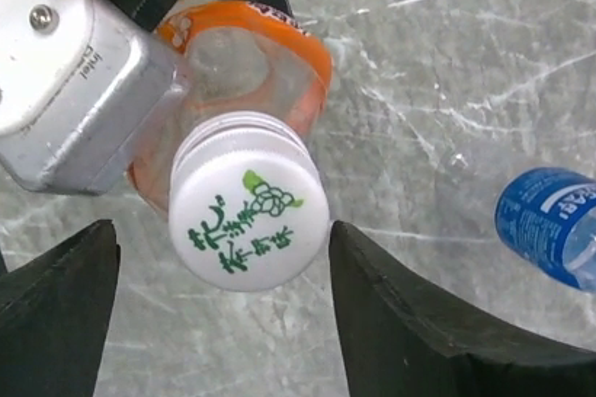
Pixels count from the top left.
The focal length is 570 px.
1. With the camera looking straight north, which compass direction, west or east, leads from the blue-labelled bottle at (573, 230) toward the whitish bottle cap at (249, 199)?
west
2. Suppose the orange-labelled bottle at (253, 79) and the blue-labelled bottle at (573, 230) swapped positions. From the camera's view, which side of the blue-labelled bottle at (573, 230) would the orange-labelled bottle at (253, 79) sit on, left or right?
right
